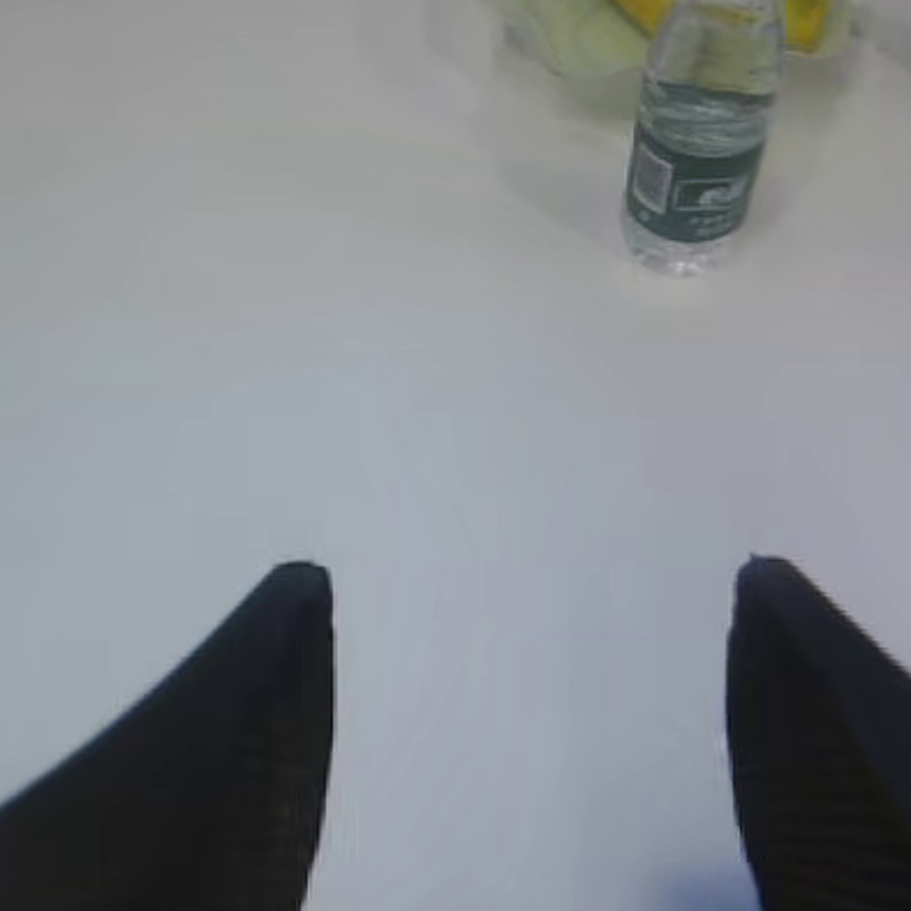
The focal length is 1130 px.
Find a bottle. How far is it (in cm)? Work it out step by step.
Location: (710, 79)
Opposite edges: (646, 71), (773, 99)
Size in the image = √((773 - 646)² + (99 - 71)²) = 130 px
True size ≈ 5.5 cm
Depth = focal length × true size / size in the image = 1130 × 5.5 / 130 = 47.8 cm
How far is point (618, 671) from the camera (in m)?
0.43
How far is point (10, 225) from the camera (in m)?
0.56
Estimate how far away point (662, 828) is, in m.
0.39
